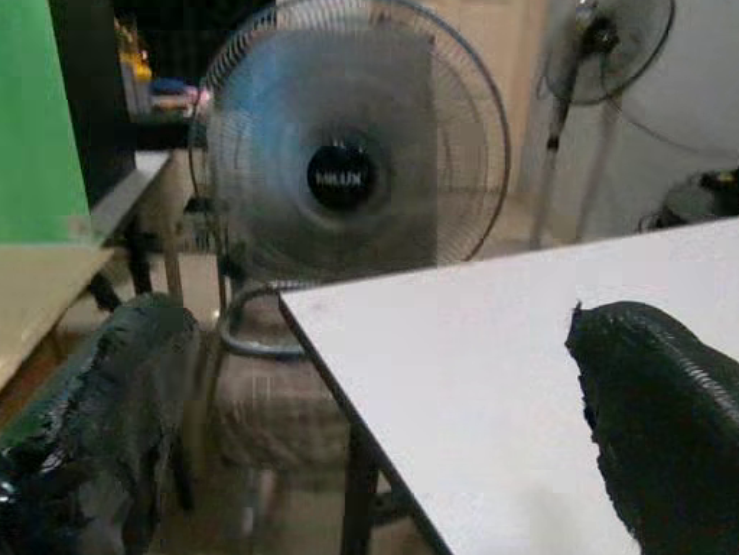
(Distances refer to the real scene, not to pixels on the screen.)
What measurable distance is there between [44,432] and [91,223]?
0.54 m

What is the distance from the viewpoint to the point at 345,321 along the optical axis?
0.44 metres

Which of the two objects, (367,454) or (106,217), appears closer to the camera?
(367,454)

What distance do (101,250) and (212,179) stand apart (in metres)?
0.32

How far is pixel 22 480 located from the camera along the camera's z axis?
0.06 meters

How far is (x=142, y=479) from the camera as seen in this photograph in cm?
7.3

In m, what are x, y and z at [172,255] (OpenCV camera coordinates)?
(-0.321, -0.036, 0.937)

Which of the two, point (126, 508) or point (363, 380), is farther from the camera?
point (363, 380)

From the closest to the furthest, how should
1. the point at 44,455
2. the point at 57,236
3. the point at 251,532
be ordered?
1. the point at 44,455
2. the point at 57,236
3. the point at 251,532

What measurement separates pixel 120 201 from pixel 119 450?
0.66 meters

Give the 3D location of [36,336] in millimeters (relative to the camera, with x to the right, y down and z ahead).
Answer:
(-241, 42, 411)

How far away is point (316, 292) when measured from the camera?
475mm

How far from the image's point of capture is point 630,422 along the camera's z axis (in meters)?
0.09

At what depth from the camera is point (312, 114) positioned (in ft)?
2.48

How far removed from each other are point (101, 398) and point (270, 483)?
1.16 metres

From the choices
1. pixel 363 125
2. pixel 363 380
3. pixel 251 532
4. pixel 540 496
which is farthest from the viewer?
pixel 251 532

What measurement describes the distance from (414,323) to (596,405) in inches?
13.47

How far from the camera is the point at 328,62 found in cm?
74.2

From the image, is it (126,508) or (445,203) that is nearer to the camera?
(126,508)

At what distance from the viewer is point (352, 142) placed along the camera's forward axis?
0.76 metres

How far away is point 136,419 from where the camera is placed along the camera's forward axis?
73 millimetres

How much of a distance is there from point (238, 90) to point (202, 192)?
0.545ft

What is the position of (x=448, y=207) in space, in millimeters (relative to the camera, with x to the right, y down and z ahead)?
(106, -95, 799)
